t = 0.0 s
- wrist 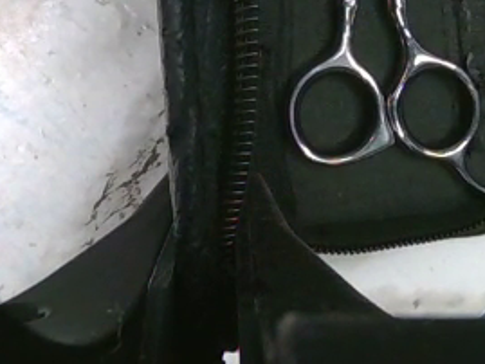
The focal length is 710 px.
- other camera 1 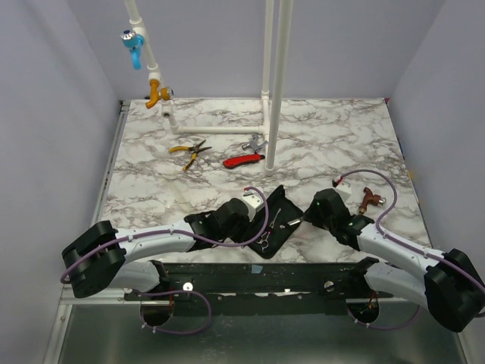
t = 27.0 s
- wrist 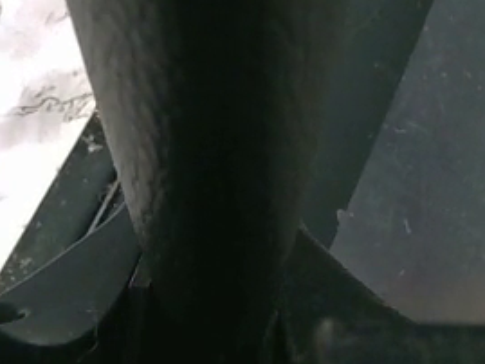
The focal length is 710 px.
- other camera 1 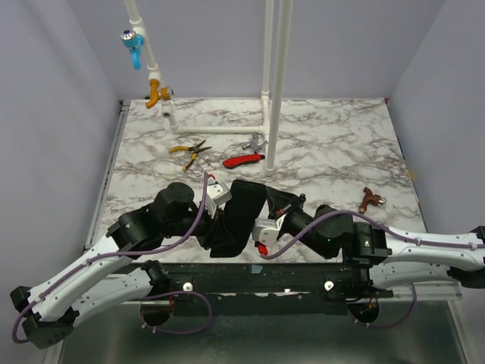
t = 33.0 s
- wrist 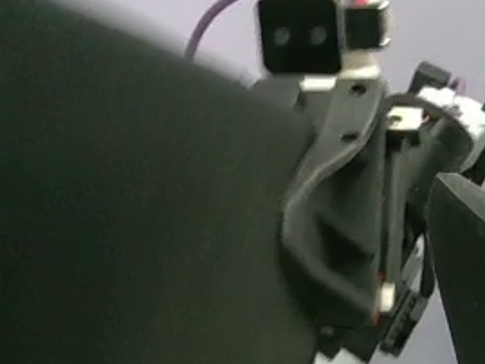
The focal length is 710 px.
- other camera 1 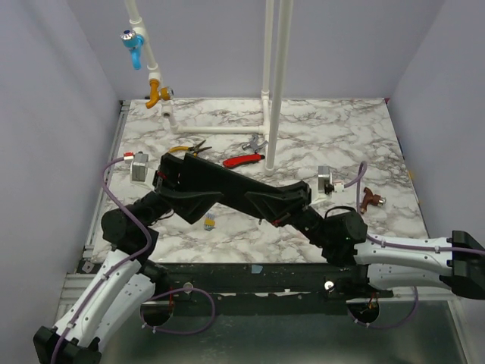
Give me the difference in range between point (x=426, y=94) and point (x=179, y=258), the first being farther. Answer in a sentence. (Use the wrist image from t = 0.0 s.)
Behind point (x=179, y=258), at a greater camera distance, sits point (x=426, y=94), by 90 millimetres.

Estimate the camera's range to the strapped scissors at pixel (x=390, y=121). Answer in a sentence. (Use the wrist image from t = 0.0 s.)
The image puts the strapped scissors at pixel (x=390, y=121) at a depth of 189 millimetres.

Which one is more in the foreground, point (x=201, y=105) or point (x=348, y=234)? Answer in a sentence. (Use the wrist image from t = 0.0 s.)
Between point (x=201, y=105) and point (x=348, y=234), the lens is nearest to point (x=201, y=105).

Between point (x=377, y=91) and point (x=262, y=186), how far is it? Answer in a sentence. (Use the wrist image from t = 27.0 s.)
Taking depth into account, point (x=262, y=186) and point (x=377, y=91) are 368 millimetres apart.

